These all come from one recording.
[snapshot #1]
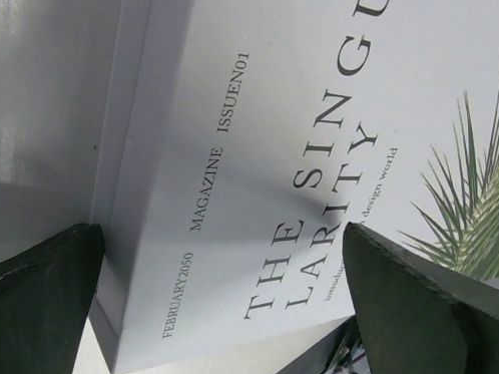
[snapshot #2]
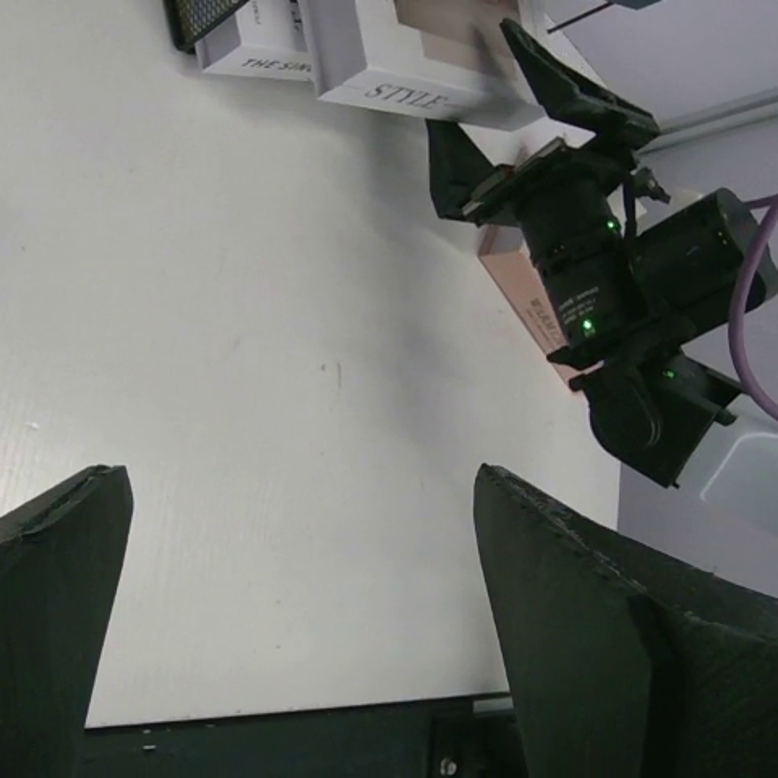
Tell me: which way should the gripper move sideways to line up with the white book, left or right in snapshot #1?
Right

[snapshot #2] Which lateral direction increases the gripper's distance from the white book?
Right

